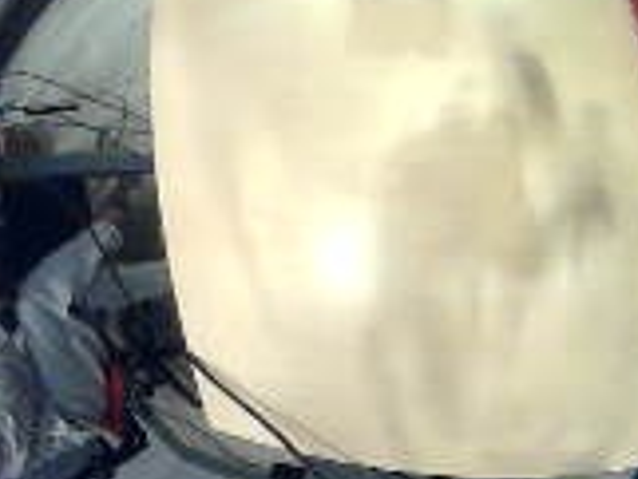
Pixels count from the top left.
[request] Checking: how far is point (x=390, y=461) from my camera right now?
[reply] 215 millimetres.
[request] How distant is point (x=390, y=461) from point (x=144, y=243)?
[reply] 1348 millimetres.
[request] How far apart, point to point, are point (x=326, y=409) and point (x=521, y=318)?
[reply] 171 millimetres.
